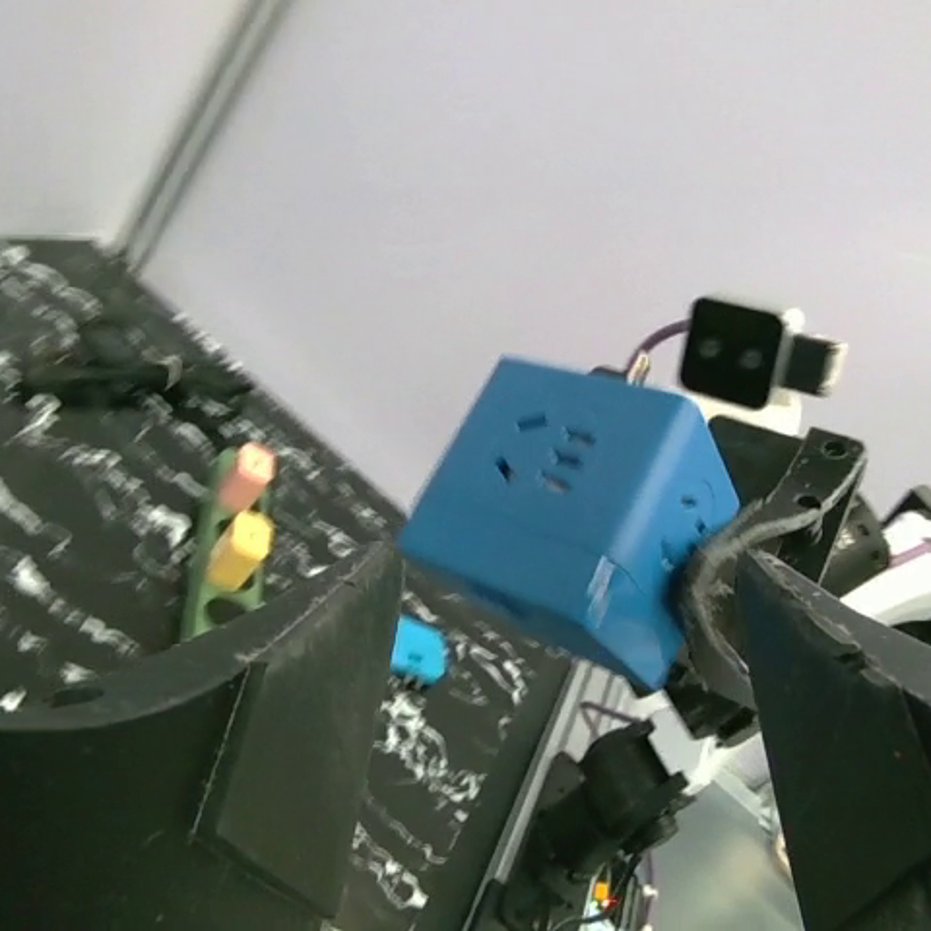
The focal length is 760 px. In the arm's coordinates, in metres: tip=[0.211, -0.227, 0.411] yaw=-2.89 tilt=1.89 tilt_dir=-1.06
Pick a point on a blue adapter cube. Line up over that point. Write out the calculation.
Blue adapter cube: pixel (578, 485)
Where the gripper would land: (540, 601)
Gap right in the picture ≈ -0.002 m
Gap up in the picture ≈ 0.023 m
Picture right, in the arm's axes = (cos(yaw), sin(yaw)) = (cos(-2.89), sin(-2.89)) = (-0.969, -0.249)
Picture up, in the arm's axes = (-sin(yaw), cos(yaw)) = (0.249, -0.969)
Move = gap right * picture right + gap up * picture up = -0.002 * (-0.969, -0.249) + 0.023 * (0.249, -0.969) = (0.008, -0.022) m
Target = tip + move = (0.211, -0.227) + (0.008, -0.022) = (0.219, -0.249) m
Length of the move = sqrt(0.008^2 + (-0.022)^2) = 0.023 m
Lined up already (within 0.02 m)? 0.023 >= 0.02, so no
